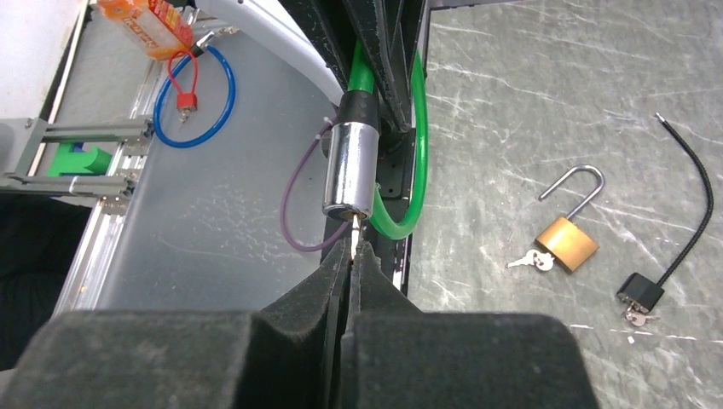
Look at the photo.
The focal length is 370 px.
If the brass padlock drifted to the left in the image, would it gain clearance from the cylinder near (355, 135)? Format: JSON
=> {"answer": "no"}
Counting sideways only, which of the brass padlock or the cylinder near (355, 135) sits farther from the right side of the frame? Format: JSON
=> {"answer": "the cylinder"}
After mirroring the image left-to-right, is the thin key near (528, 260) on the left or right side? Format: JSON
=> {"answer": "left"}
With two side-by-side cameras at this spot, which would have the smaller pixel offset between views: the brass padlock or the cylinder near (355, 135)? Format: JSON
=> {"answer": "the brass padlock"}
